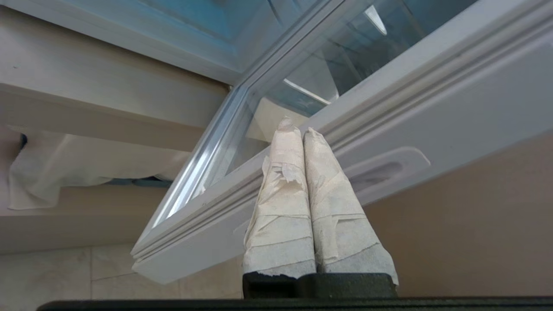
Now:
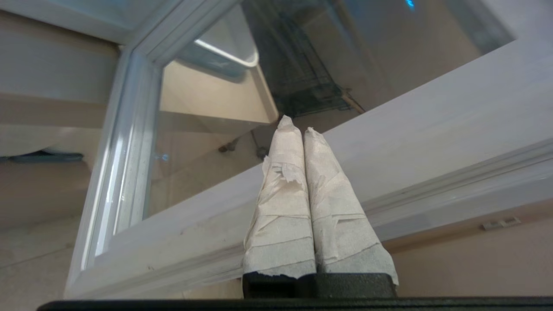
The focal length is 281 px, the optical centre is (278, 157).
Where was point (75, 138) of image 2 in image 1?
[181, 166]
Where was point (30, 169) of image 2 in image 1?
[144, 191]
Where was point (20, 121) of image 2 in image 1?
[156, 142]
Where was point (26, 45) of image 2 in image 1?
[171, 85]
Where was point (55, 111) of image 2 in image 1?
[181, 135]
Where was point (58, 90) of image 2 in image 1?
[187, 118]
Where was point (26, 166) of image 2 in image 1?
[142, 188]
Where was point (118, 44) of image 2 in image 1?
[229, 85]
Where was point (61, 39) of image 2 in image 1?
[192, 81]
